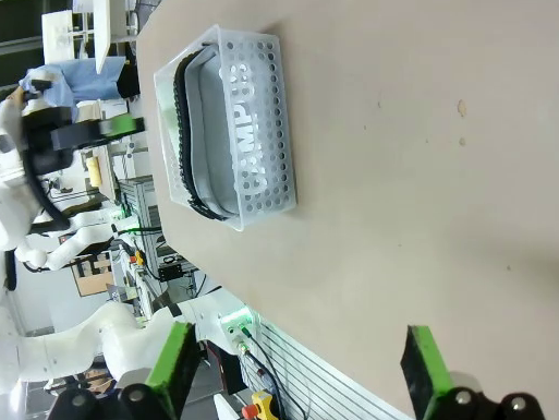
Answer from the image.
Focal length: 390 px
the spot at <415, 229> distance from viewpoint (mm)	295
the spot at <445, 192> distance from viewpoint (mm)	264
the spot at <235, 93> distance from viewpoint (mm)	381
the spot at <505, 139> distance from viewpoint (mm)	213
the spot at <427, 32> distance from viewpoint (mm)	242
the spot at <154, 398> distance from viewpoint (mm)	93
